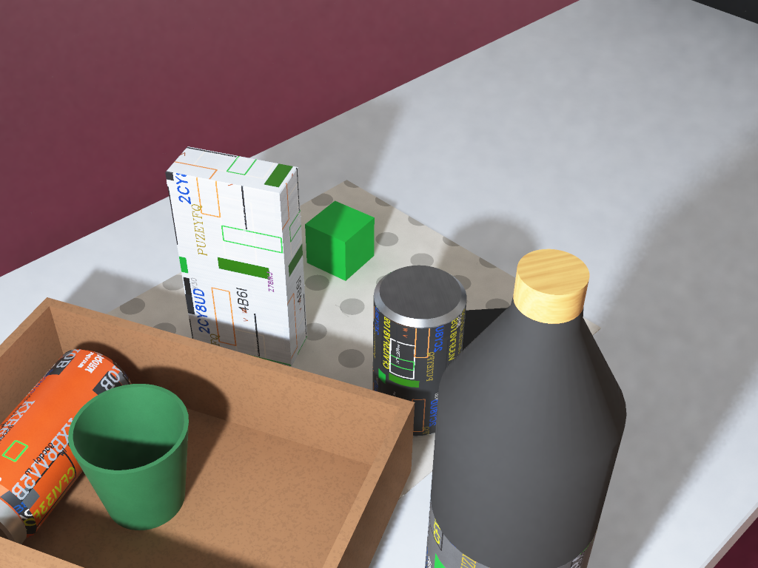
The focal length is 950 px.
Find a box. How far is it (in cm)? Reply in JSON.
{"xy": [240, 252], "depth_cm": 71.8}
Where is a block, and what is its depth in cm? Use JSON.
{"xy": [340, 239], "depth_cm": 84.0}
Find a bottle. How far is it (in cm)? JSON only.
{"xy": [525, 431], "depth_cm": 41.1}
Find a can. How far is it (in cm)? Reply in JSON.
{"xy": [417, 336], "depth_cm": 65.5}
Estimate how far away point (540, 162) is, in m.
1.021
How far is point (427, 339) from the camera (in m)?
0.657
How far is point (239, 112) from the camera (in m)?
2.692
